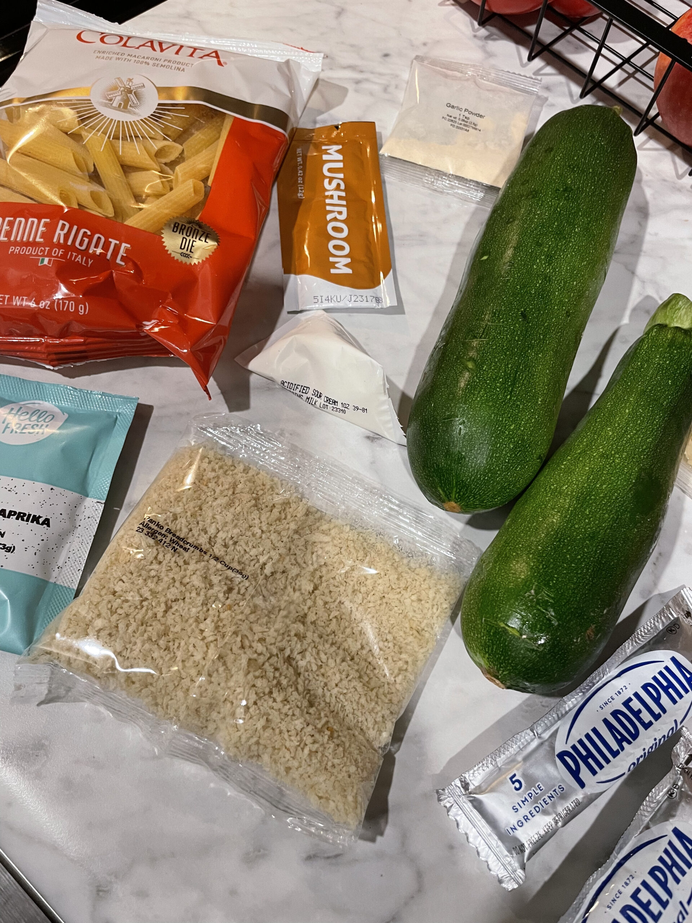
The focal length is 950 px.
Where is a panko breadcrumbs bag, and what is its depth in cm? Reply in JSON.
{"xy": [260, 621], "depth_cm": 38.9}
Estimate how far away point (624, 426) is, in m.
0.40
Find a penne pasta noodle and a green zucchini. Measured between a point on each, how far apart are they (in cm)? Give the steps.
Penne pasta noodle: pixel (112, 176), depth ~ 43.9 cm
Green zucchini: pixel (520, 314), depth ~ 40.7 cm
Offset in the image plane ~ 19.6 cm
Depth offset = 43.9 - 40.7 = 3.2 cm
Total distance = sqrt(offset in the image plane**2 + depth offset**2) = sqrt(19.6**2 + 3.2**2) = 19.9 cm
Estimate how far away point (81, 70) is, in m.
0.46
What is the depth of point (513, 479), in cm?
40.0
